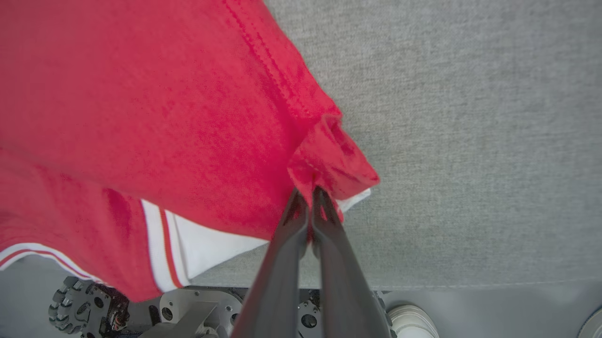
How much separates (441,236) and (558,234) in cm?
5.7

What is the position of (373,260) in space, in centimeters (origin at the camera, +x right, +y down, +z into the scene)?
(4.1, 5.2, 13.1)

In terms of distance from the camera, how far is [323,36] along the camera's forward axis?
11.0 cm

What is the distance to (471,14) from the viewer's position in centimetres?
10.1

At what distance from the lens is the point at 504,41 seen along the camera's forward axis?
10.1cm

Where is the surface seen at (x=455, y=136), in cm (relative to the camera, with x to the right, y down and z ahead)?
(7.6, -1.6, 11.1)

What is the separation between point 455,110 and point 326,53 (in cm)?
6.8

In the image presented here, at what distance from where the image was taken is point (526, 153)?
4.25 inches

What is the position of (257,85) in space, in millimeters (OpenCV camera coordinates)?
(-19, -37, 101)

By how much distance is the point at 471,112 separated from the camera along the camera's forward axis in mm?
109

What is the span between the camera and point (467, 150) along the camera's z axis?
112 mm

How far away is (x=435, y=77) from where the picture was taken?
0.11 metres

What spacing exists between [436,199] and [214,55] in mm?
128

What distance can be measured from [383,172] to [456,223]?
0.154ft

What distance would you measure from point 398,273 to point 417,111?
3.55 inches

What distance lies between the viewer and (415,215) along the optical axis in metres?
0.12

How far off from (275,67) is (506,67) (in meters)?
0.11

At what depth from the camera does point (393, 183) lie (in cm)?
11.9
